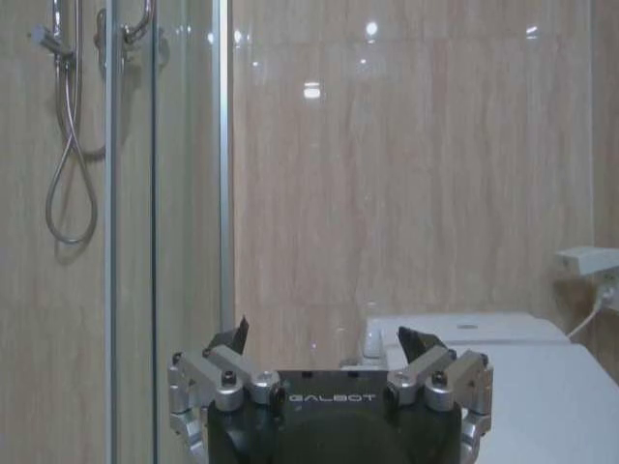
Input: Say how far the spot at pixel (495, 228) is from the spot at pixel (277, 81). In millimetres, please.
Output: 720 millimeters.
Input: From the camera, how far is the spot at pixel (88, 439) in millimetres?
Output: 917 millimeters.
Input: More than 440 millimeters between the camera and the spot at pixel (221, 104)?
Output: Yes.
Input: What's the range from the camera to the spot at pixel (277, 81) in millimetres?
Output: 964 millimeters.
